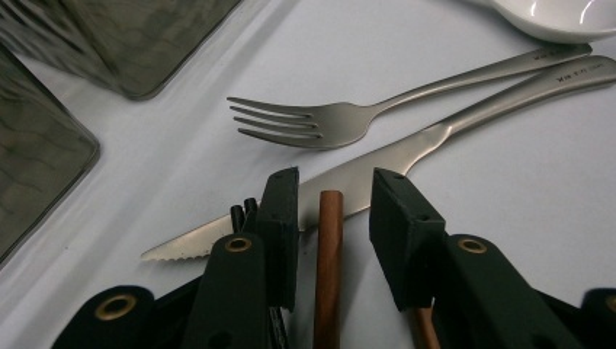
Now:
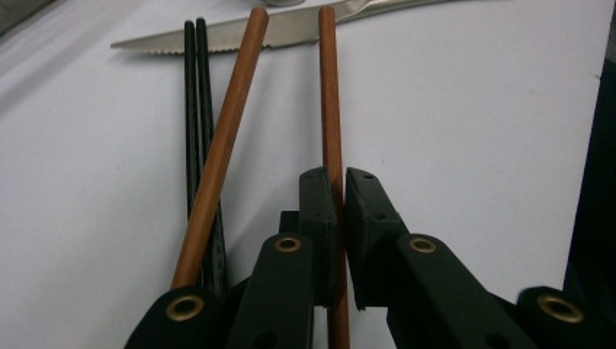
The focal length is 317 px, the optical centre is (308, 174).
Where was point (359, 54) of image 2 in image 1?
[449, 203]
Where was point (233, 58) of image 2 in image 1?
hidden
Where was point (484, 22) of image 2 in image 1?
[588, 126]
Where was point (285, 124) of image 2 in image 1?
[381, 335]
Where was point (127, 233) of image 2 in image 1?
out of view
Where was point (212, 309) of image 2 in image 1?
on the gripper
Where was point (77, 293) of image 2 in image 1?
out of view
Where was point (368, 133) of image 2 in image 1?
hidden
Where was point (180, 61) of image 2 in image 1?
hidden
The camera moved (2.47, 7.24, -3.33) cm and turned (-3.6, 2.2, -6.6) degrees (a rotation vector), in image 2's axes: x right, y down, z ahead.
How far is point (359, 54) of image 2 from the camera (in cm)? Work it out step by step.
Same point in image 1: (449, 203)
Lens distortion: small
With the camera's turn undone = (449, 203) rotated by (3.6, -2.2, 6.6) degrees = (431, 198)
Parallax in y = 198 − 54 = 144 px
Pixels from centre = 198 − 174 = 24 px
Depth = (focal length × move down − pixels from centre × move ahead) / parallax = (317 × 7.24 − 24 × (-3.33)) / 144 = (2295.08 − (-79.92)) / 144 = 2375 / 144 = 16.5 cm
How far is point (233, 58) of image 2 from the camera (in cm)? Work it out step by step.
Same point in image 1: hidden, so can't triangulate
Estimated depth ≈ 15.4 cm
